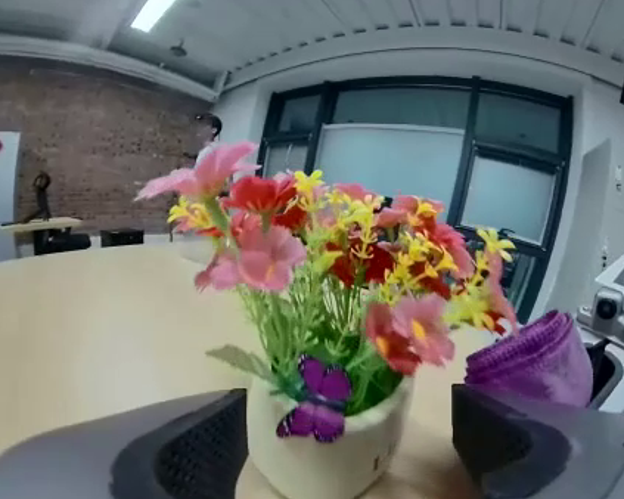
depth reading for the spot at pixel x=502, y=208: 1.63 metres
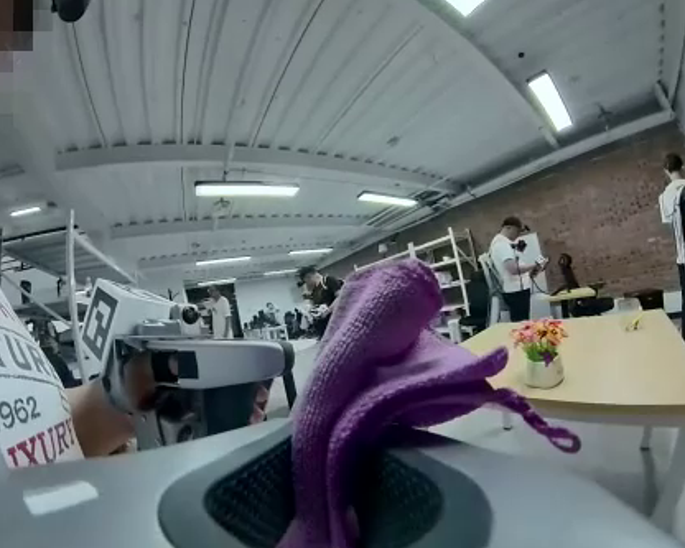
depth reading for the spot at pixel x=491, y=137: 3.12 metres
